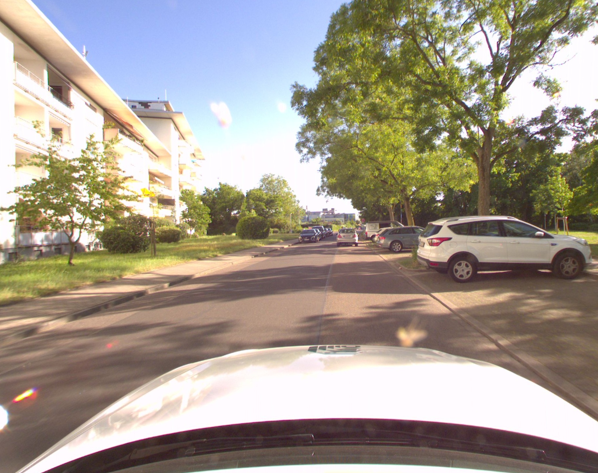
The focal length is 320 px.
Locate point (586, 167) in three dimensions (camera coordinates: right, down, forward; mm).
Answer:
(17364, -4096, 17582)

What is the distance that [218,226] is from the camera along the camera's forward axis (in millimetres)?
82284

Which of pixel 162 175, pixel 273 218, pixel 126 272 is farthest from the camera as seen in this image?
pixel 273 218

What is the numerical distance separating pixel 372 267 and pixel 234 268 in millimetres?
5401

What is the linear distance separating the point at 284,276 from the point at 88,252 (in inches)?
668

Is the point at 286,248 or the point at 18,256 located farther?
the point at 286,248

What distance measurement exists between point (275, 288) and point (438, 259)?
4.28 m

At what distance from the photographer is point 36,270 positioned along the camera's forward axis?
11.0 meters

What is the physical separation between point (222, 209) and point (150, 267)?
2626 inches

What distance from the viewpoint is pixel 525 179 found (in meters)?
48.9

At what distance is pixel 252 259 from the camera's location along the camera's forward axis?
54.5ft

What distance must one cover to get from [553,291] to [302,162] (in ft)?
74.1

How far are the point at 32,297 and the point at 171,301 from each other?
3.30 m

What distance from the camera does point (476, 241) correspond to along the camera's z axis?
7922 millimetres

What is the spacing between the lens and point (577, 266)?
24.8 feet

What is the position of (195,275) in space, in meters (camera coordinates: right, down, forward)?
(-3.52, 1.31, 11.60)

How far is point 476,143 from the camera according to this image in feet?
33.2

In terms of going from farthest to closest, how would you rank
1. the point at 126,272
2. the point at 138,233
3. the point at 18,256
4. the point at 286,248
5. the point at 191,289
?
the point at 286,248 > the point at 138,233 > the point at 18,256 > the point at 126,272 > the point at 191,289

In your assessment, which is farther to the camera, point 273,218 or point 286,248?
point 273,218

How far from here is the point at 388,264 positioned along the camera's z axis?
41.9 feet

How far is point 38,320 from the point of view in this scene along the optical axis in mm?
6146

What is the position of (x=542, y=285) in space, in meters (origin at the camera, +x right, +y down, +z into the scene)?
(5.67, 1.12, 6.96)

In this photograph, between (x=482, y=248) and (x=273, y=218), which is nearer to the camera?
(x=482, y=248)
